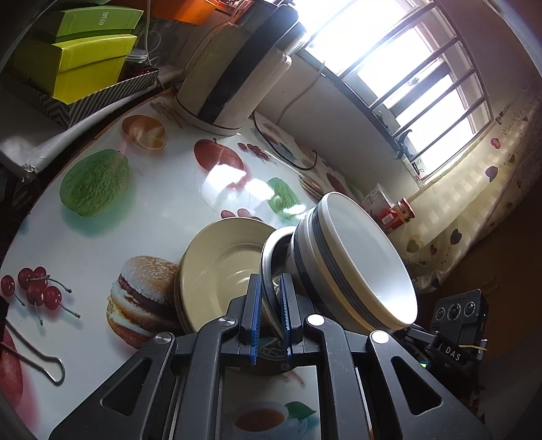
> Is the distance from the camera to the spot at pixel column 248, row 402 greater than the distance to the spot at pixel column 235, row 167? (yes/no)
no
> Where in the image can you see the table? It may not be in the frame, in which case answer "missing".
column 142, row 217
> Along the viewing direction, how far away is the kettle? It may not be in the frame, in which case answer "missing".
roughly 20.3 cm
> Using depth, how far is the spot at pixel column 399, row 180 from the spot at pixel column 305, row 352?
roughly 83.9 cm
